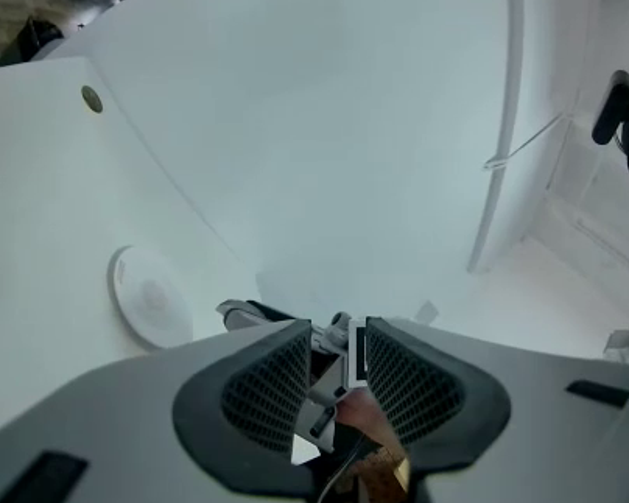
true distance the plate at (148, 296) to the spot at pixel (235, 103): 462 millimeters
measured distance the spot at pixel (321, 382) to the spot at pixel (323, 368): 16 millimeters
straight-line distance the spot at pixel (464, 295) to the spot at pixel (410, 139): 1865 millimeters
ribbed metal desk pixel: no ribbed metal desk visible
